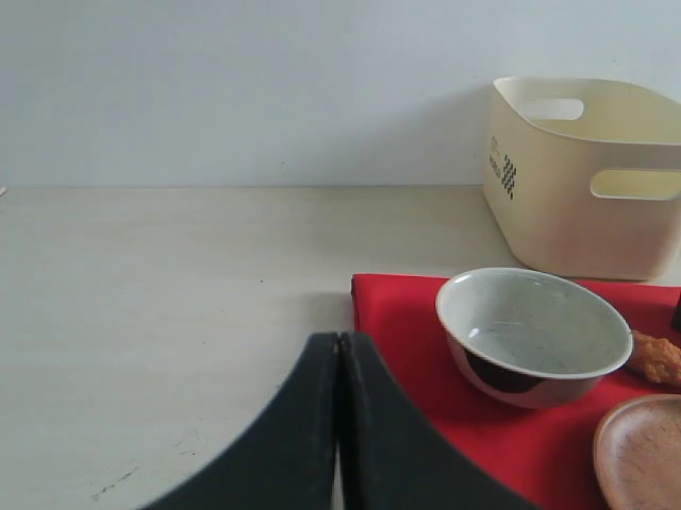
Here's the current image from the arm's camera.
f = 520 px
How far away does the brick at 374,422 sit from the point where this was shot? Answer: Not in view
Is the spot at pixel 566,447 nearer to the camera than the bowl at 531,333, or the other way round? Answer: The spot at pixel 566,447
